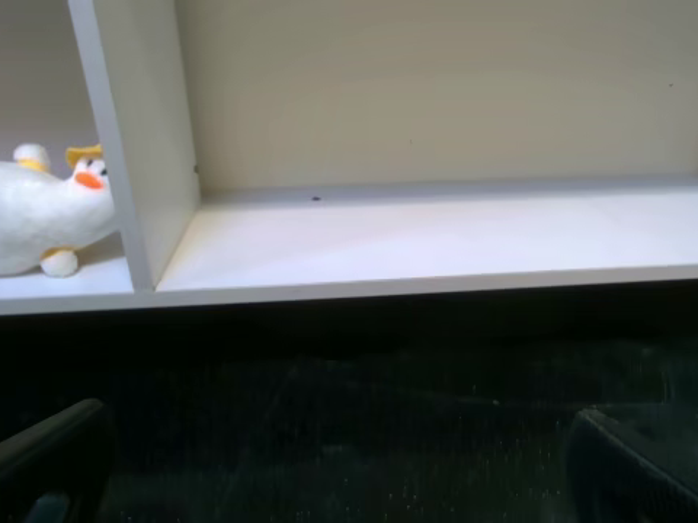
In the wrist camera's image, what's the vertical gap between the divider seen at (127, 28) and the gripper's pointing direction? 65 millimeters up
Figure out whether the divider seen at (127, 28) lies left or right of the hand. Left
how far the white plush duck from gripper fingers ~291 millimeters
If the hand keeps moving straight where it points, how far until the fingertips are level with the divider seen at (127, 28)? ~239 millimeters
